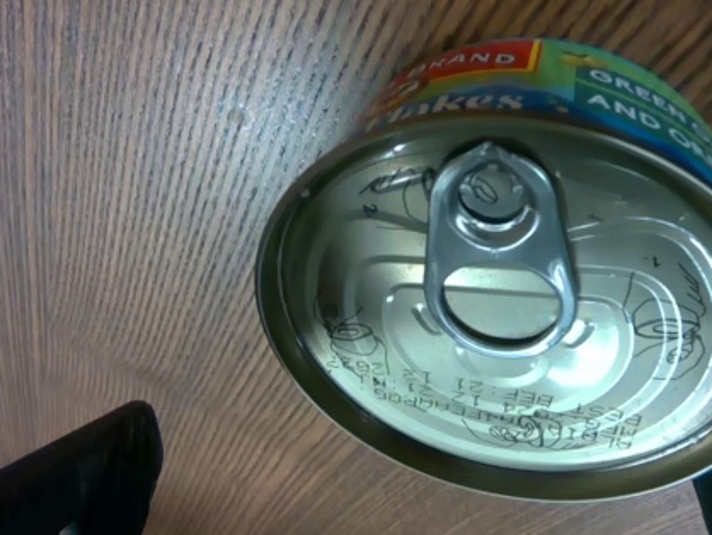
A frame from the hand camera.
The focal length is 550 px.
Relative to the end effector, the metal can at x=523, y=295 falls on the right.
